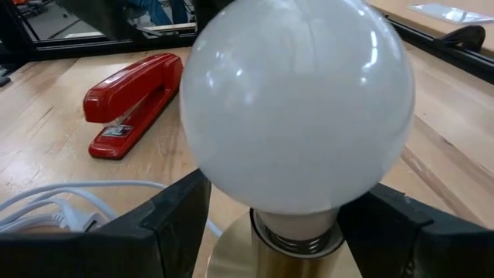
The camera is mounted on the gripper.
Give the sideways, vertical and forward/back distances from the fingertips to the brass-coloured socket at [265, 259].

Left: 0cm / down: 2cm / back: 2cm.

